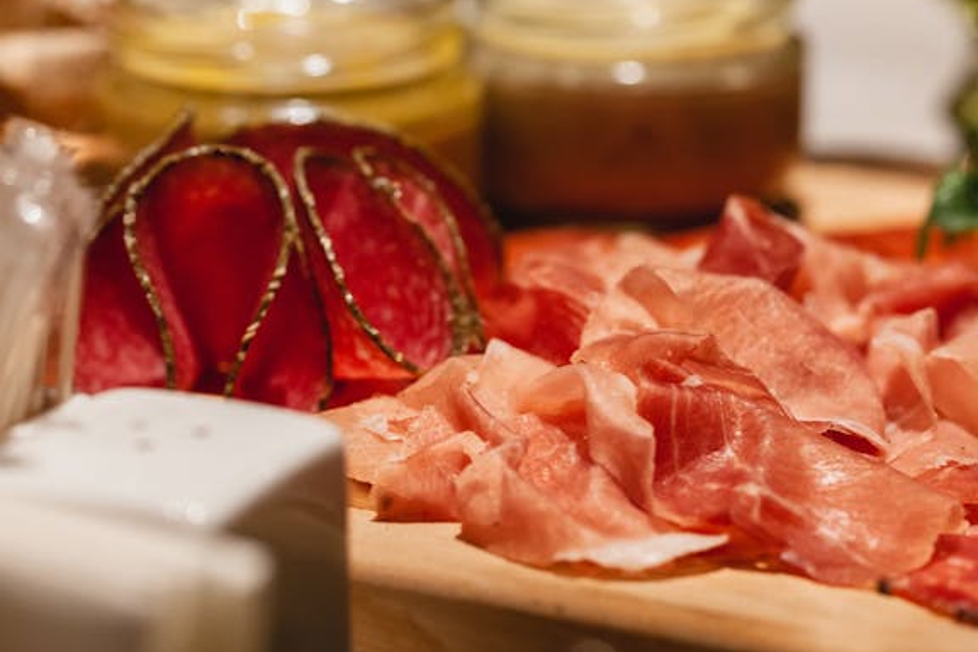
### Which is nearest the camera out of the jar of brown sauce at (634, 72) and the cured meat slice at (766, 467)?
the cured meat slice

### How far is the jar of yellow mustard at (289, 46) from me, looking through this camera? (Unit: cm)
50.0 cm

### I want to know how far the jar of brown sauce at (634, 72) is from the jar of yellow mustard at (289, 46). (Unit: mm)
74 mm

